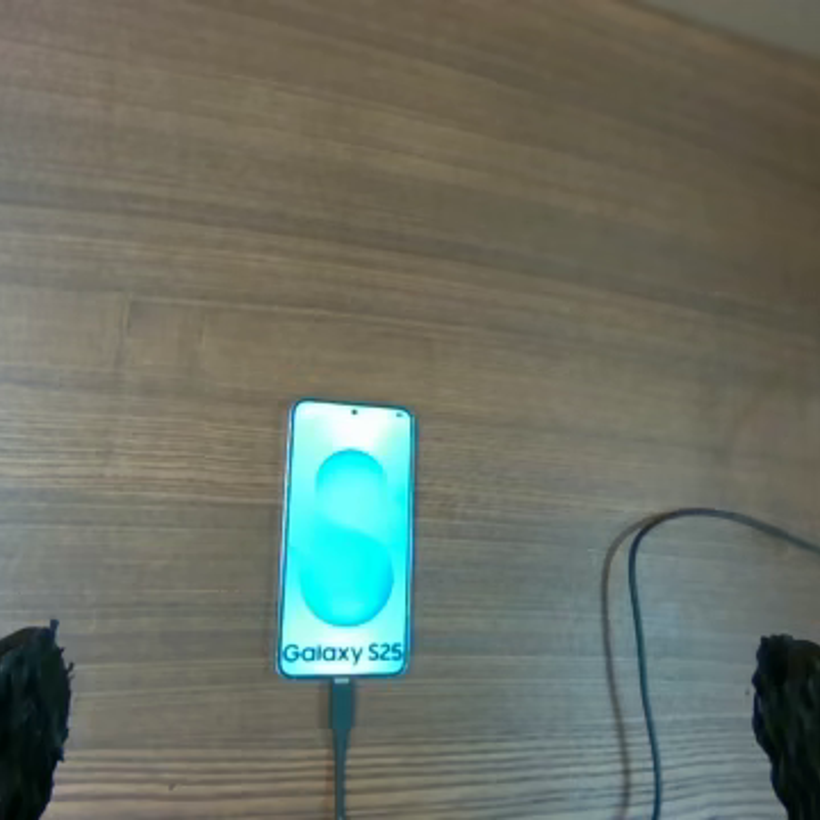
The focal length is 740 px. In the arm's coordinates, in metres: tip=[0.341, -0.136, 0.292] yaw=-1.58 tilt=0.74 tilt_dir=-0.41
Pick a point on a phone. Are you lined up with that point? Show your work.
Phone: at (345, 579)
Spot straight below the gripper: (221, 598)
Error right in the image ≈ 0.063 m
Error up in the image ≈ 0.011 m
Image right, in the arm's axes = (cos(yaw), sin(yaw)) = (cos(-1.58), sin(-1.58)) = (-0.009, -1.000)
Image up, in the arm's axes = (-sin(yaw), cos(yaw)) = (1.000, -0.009)
Move = error right × image right + error up × image up = 0.063 × (-0.009, -1.000) + 0.011 × (1.000, -0.009) = (0.010, -0.063) m
New position = tip + move = (0.341, -0.136) + (0.010, -0.063) = (0.351, -0.199) m
Length of the move = √(0.010² + (-0.063)²) = 0.064 m
Lined up (within 0.02 m)? 0.064 ≥ 0.02, so no
